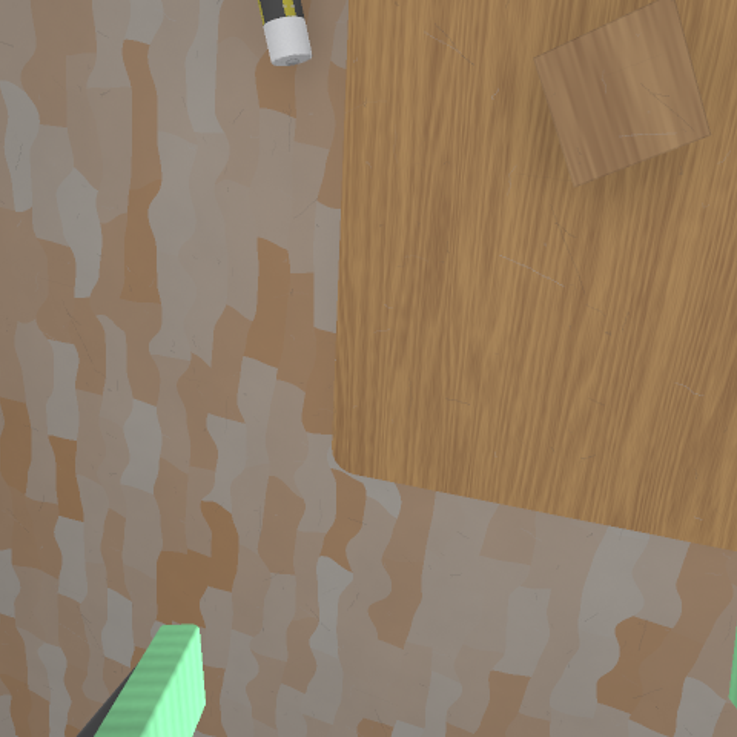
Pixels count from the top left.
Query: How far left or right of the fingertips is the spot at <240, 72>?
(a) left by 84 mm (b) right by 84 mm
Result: a
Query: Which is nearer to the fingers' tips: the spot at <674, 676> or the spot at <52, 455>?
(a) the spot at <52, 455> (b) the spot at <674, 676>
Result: b
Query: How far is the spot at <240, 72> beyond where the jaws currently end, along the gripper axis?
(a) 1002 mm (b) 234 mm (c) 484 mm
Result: b
